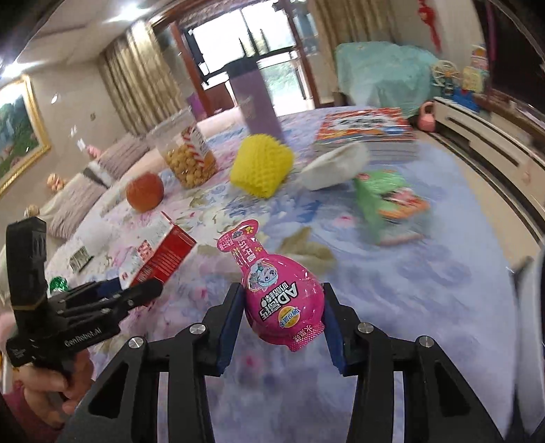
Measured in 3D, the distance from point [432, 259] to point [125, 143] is 259.0 centimetres.
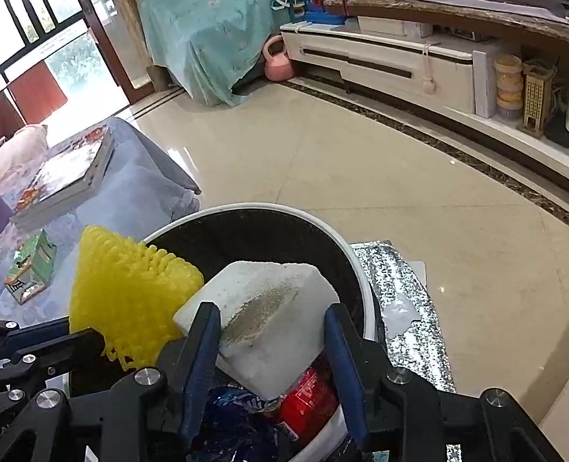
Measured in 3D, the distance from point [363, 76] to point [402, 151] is 40.6 centimetres.
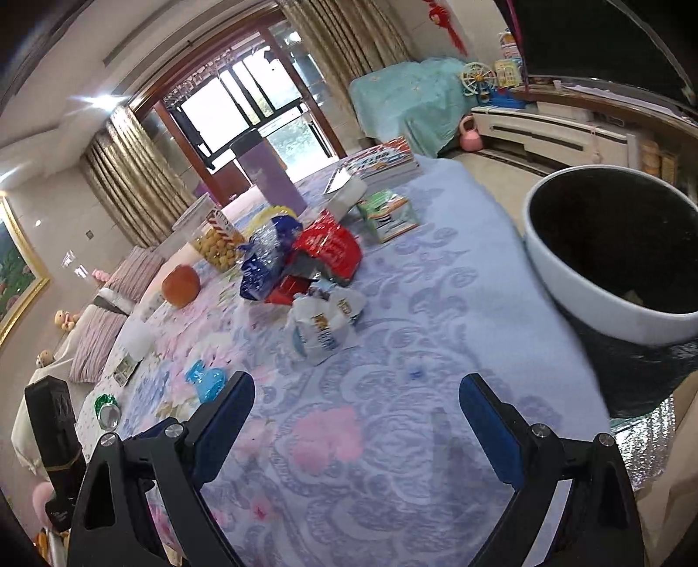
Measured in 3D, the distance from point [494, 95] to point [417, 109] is 49.8 centimetres.
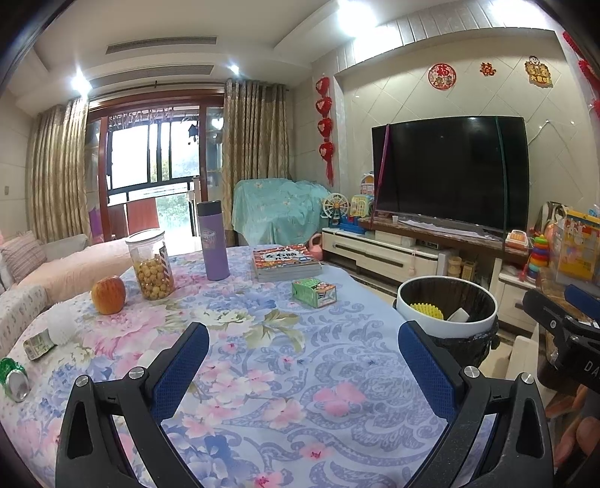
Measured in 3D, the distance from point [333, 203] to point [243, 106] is 159.7 centimetres.
